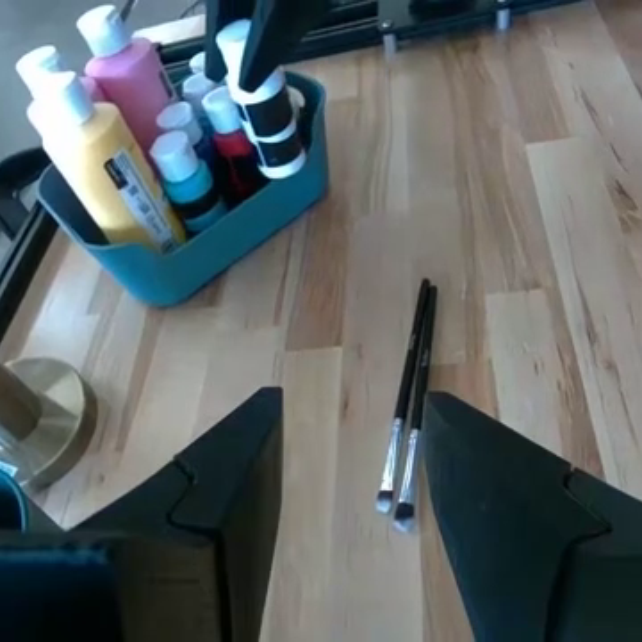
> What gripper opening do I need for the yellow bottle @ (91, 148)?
48 millimetres
